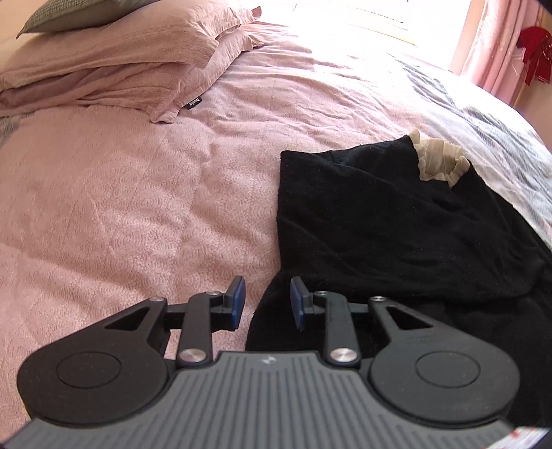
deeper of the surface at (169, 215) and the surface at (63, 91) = The surface at (63, 91)
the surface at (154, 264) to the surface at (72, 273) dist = 3.6 in
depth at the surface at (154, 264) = 8.8 in
